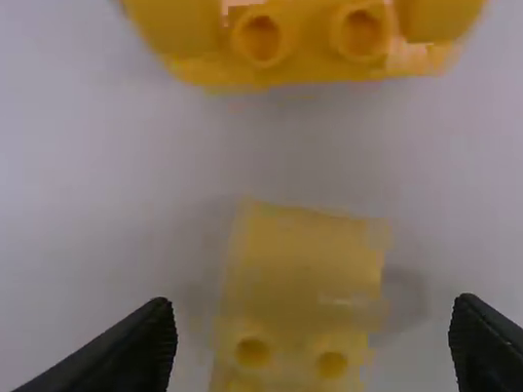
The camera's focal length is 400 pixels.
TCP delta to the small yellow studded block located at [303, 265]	Left: 0.1 inches, then up: 0.5 inches, then forward: 0.1 inches.
